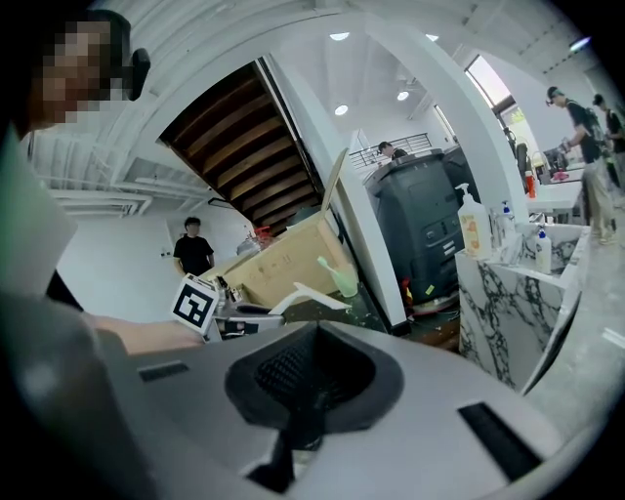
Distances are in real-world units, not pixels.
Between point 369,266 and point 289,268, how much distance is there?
20.95 inches

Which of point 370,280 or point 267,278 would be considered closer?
point 267,278

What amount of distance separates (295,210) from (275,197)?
17.33 inches

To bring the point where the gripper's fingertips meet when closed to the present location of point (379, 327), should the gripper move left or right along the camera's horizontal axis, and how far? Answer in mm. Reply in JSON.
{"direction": "right", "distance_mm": 146}

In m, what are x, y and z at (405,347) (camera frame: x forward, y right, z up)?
(0.060, 0.046, -0.051)

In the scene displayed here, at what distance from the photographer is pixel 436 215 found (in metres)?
0.746

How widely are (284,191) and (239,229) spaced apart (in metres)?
1.733

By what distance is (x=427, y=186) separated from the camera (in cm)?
73.7

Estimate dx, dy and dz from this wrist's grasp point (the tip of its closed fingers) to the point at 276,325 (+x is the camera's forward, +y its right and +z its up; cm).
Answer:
(14.1, -6.6, -9.0)

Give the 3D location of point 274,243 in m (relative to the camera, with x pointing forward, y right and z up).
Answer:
(0.533, -0.154, 0.017)

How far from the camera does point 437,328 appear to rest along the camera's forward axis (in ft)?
2.205

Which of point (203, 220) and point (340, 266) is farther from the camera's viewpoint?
point (203, 220)

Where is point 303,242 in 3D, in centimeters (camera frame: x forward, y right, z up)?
(52.1, -4.7, 2.0)

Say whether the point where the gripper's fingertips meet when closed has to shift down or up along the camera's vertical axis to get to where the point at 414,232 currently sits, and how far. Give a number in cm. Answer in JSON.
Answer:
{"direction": "up", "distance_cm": 14.7}

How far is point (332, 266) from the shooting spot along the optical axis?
0.545 m

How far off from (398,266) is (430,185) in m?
0.564

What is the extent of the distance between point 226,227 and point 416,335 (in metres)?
3.794

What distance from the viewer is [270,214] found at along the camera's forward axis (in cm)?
263.4

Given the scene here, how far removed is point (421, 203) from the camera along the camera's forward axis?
755 millimetres

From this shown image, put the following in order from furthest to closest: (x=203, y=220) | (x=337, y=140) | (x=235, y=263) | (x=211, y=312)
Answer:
(x=203, y=220), (x=235, y=263), (x=337, y=140), (x=211, y=312)

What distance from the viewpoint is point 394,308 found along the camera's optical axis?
76.9cm

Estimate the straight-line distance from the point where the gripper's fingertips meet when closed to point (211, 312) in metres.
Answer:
0.170

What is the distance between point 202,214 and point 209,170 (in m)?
1.715

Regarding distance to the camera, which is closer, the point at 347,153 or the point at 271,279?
the point at 347,153

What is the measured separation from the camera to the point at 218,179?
1713mm

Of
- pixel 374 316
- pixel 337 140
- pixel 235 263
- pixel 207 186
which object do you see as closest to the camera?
pixel 374 316

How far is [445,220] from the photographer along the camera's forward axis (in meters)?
0.739
